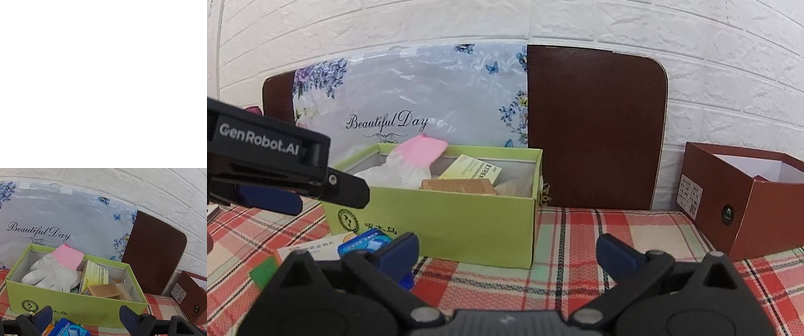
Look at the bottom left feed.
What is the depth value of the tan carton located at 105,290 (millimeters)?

Roughly 278 mm

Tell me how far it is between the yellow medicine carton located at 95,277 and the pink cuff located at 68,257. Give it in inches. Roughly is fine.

Roughly 3 in

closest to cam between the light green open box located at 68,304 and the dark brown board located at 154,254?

The light green open box

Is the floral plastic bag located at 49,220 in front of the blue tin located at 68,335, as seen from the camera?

No

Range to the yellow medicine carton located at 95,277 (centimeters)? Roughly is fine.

Roughly 33 cm

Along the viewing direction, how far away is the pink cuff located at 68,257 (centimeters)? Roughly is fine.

Roughly 33 cm

